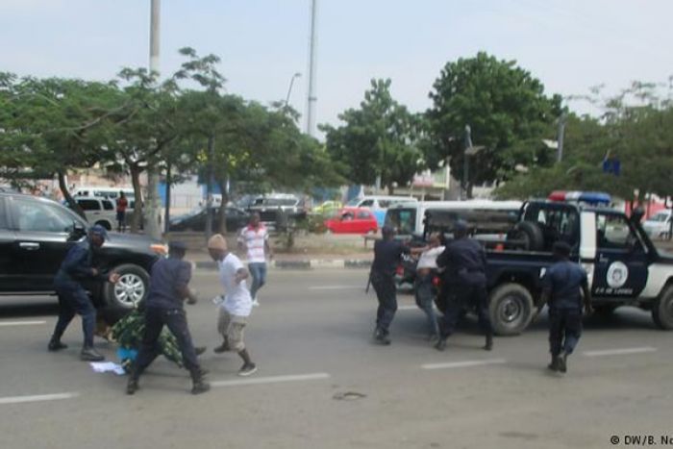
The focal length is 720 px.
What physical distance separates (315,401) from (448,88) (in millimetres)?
42335

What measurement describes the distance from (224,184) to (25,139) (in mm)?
6949

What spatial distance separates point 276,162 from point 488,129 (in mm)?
25946

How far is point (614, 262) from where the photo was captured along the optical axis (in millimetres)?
10172

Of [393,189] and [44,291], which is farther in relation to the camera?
[393,189]

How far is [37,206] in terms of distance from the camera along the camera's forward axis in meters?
10.7

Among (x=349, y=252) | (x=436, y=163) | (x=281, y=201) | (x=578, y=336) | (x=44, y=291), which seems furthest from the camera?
(x=436, y=163)

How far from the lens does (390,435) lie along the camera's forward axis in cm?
551

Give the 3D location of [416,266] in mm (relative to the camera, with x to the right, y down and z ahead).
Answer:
(1117, 589, 10008)

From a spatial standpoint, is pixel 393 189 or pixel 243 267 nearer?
pixel 243 267

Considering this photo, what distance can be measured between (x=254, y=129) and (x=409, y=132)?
28659 mm

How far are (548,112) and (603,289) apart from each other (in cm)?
3799

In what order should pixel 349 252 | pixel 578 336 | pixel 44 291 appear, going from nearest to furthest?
pixel 578 336
pixel 44 291
pixel 349 252

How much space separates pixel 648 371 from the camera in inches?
312

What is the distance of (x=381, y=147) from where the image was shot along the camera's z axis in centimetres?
4594

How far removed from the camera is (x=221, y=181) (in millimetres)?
22375

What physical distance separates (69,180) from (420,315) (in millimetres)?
32291

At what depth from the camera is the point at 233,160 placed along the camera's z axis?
2131cm

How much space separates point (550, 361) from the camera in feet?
26.9

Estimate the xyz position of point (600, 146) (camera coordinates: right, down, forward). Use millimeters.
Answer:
(9607, -2835, 26172)

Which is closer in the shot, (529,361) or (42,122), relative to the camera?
(529,361)

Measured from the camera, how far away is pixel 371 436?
548cm

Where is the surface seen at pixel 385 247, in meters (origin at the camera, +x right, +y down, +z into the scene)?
(0.60, 0.29, 8.91)
